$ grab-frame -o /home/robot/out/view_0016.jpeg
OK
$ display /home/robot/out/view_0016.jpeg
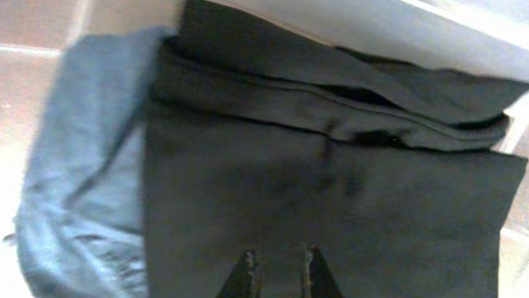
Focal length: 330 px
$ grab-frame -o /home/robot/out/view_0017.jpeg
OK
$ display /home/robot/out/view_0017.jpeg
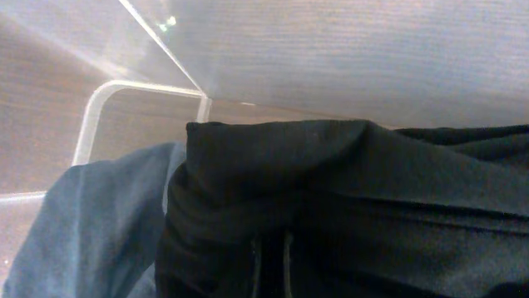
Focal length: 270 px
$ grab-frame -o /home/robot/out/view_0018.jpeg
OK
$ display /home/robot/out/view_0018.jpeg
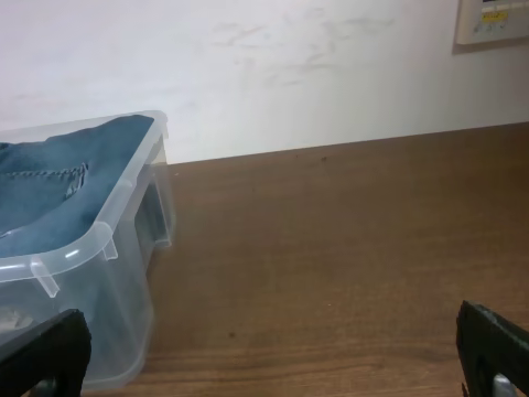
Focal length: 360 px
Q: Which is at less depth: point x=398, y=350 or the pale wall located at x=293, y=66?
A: Point x=398, y=350
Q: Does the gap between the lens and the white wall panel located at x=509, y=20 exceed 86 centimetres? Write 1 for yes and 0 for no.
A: 0
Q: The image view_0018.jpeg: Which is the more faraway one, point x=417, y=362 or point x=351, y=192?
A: Point x=351, y=192
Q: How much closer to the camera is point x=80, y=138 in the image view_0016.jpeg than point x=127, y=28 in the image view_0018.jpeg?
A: 33.6 centimetres
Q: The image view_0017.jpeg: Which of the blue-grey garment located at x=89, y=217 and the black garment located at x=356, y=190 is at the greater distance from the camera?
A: The blue-grey garment
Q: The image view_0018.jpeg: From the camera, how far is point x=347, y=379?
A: Around 25.4 centimetres
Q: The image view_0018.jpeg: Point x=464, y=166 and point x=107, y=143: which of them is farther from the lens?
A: Point x=464, y=166
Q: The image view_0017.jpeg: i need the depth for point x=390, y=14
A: Around 14.2 centimetres
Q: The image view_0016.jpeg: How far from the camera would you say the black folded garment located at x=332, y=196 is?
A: Around 16.5 centimetres
